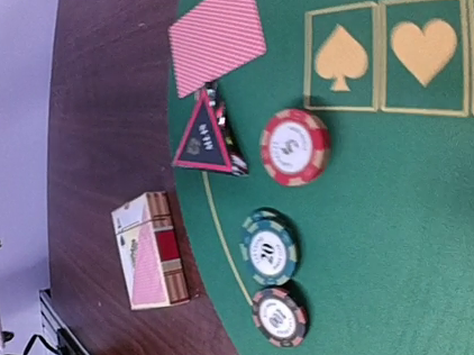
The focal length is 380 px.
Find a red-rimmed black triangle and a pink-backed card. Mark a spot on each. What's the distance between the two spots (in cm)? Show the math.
Red-rimmed black triangle: pixel (201, 151), depth ~ 25.2 cm
Pink-backed card: pixel (218, 36), depth ~ 24.3 cm
Difference in the image plane ~ 8.0 cm
Depth difference = 25.2 - 24.3 = 0.9 cm
Straight-line distance = sqrt(difference in the image plane**2 + depth difference**2) = sqrt(8.0**2 + 0.9**2) = 8.1 cm
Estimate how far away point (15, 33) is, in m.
0.518
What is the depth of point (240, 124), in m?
0.236
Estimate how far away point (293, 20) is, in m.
0.195
